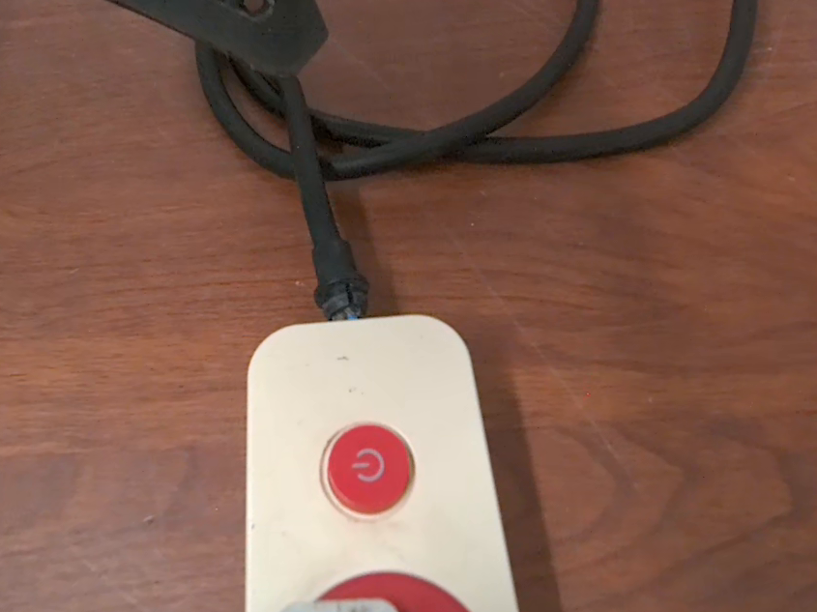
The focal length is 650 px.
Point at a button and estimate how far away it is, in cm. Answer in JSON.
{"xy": [370, 460], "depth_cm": 11.7}
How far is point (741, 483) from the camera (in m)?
0.138
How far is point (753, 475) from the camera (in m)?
0.139
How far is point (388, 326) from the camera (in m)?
0.133
